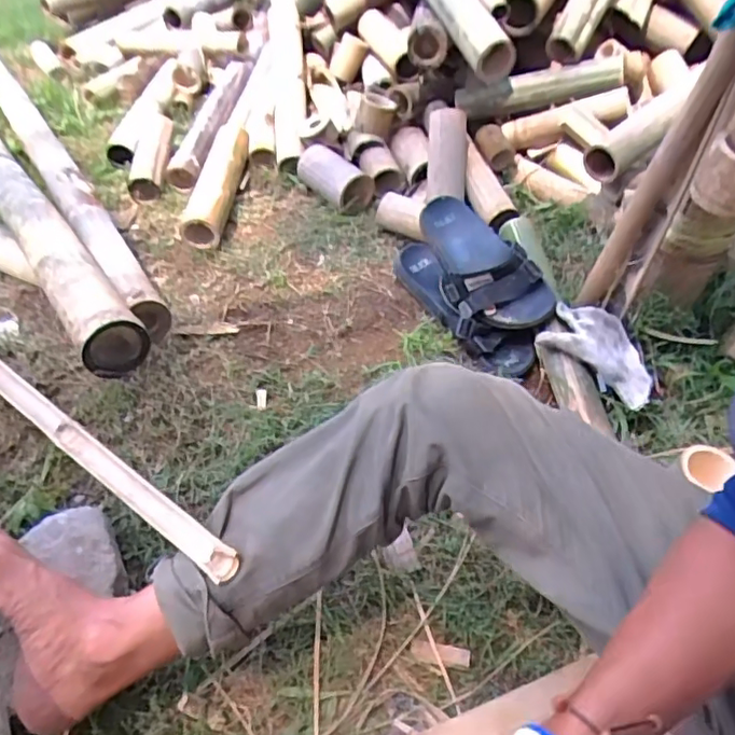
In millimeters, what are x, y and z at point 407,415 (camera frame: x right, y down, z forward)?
(35, 42, 534)

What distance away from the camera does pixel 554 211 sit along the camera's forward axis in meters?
1.058

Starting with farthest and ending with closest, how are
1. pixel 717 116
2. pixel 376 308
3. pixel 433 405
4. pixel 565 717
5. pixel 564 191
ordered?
pixel 564 191
pixel 376 308
pixel 717 116
pixel 433 405
pixel 565 717

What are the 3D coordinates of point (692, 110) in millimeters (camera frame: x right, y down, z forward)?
(352, -278, 663)

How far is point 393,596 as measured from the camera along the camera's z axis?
0.737 meters

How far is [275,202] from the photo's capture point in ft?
3.867

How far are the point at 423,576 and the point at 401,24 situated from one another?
1.175 m

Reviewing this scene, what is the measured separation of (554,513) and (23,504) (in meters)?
0.633

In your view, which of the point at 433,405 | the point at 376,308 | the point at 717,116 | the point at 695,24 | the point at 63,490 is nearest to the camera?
the point at 433,405

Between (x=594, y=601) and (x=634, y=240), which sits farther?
(x=634, y=240)

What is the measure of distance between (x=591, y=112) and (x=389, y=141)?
37.1cm

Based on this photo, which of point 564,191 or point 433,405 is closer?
point 433,405

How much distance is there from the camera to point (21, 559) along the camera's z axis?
1.906ft

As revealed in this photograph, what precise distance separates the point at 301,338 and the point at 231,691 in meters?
0.476

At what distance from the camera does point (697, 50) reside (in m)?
1.216

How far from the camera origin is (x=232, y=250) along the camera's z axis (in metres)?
1.071

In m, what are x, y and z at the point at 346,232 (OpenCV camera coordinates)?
(-0.037, -0.239, 1.085)

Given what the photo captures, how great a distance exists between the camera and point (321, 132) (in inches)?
47.40

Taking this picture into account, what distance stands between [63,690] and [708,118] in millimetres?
869

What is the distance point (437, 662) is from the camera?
2.229ft

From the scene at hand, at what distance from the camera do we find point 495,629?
2.295 feet

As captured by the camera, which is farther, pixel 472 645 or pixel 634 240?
pixel 634 240

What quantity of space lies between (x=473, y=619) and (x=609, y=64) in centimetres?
96.5
